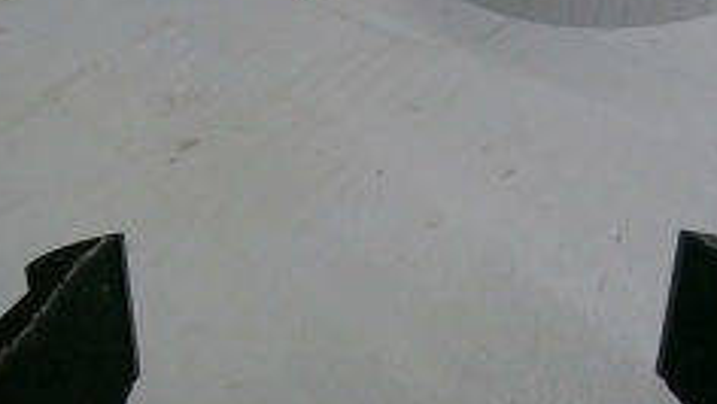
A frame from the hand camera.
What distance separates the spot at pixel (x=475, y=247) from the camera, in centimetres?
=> 20.7
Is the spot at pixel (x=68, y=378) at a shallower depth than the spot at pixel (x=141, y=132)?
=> yes
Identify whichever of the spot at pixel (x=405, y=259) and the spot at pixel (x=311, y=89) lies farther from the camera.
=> spot at pixel (x=311, y=89)
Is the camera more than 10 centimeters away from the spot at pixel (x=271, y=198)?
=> yes
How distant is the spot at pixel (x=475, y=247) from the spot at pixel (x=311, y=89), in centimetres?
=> 10.8
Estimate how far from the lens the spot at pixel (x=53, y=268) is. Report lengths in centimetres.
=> 8.5
